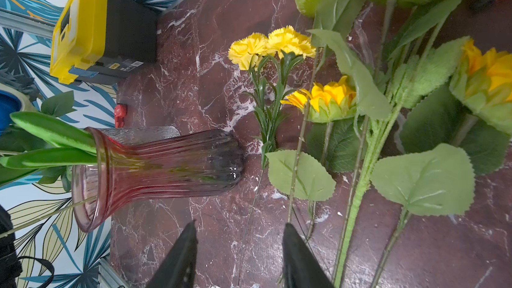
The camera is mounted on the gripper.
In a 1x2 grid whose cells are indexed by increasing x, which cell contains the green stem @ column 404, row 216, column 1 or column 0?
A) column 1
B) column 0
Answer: A
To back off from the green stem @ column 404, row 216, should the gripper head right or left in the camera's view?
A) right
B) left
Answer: B
